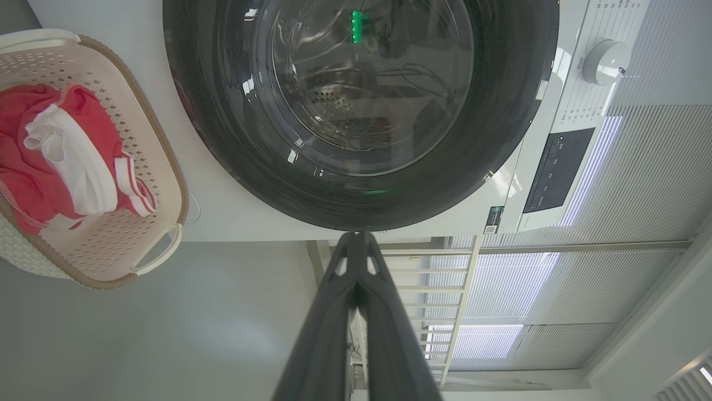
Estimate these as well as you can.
With pixel column 290, row 287 as zero, what's the depth of pixel column 493, row 286? Reply in plain English.
Answer: 72.4 cm farther.
What's the distance from my viewpoint to the door seen at column 233, row 140? Reply in plain English.
Answer: It's about 40.5 cm away.
Tell me which of pixel column 388, row 209 and pixel column 470, row 28 is more distant from the lens. Reply in plain English.
Answer: Pixel column 388, row 209 is further away.
What's the spatial distance between pixel column 290, row 287 and the door seen at column 233, row 140? Reply in plain English.
Answer: 113.4 cm
What is the distance between the camera and pixel column 427, row 143? Reply in plain English.
Answer: Somewhere near 42.7 cm.
If I drew a straight line from pixel column 586, row 87 to pixel column 470, row 28, how long would it be? Reply in plain English.
Answer: Looks like 20.1 cm.
